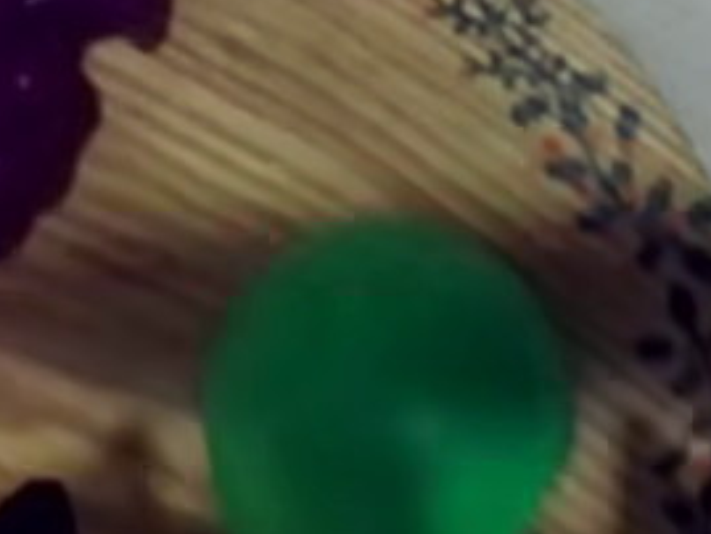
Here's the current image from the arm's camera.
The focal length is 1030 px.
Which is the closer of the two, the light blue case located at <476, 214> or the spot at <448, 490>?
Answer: No light blue case in view.
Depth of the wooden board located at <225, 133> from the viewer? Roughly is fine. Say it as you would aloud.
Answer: Twenty-two centimetres.
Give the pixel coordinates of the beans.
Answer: Beans not found.
